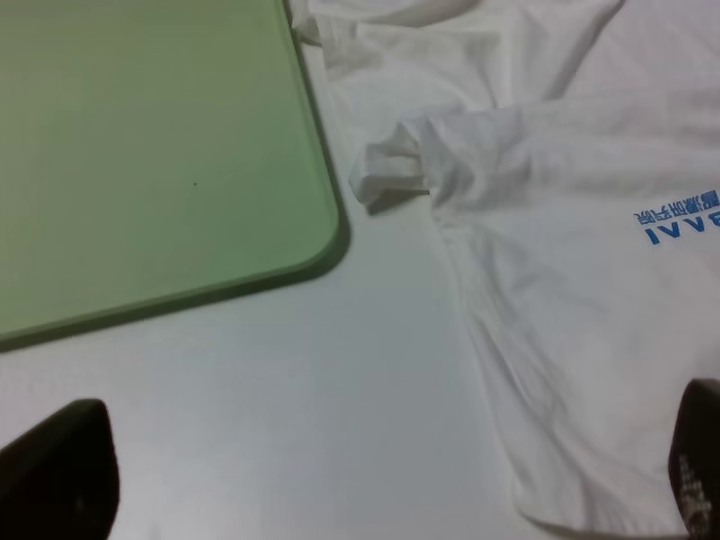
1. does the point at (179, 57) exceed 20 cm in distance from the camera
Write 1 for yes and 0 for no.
1
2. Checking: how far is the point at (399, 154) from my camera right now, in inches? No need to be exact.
Approx. 17 in.
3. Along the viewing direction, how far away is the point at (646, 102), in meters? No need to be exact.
Approx. 0.44 m.
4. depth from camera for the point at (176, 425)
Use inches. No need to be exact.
Approx. 4 in.
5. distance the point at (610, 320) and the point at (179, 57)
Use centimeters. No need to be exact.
Approx. 34 cm.
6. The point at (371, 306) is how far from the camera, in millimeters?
Approx. 394 mm.
